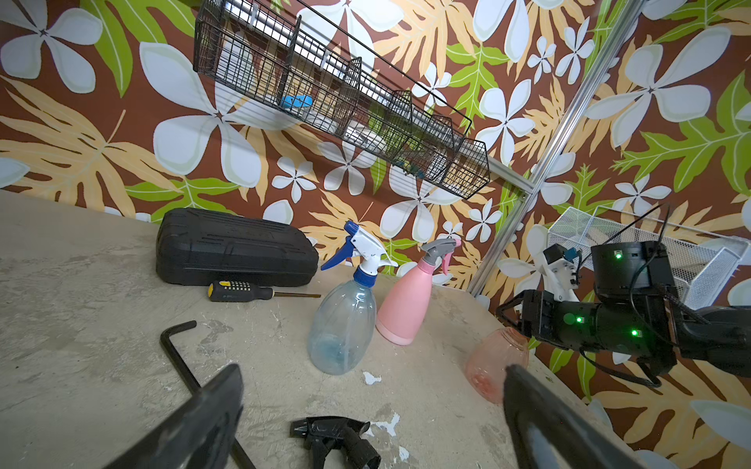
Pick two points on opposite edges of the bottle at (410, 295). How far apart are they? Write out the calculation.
Real size ≈ 19.4 cm
Edges: (389, 340), (438, 239)
Size in pixels = √((438 - 389)² + (340 - 239)²) = 112 px
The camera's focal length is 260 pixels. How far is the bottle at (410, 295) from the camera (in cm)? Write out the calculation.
Depth = focal length · real size / size in pixels = 260 · 19.4 / 112 = 45.0 cm
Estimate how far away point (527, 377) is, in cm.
8.0
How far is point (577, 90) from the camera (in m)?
0.791
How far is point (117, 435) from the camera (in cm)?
21.8
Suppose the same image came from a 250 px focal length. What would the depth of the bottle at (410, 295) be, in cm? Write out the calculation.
Depth = focal length · real size / size in pixels = 250 · 19.4 / 112 = 43.3 cm
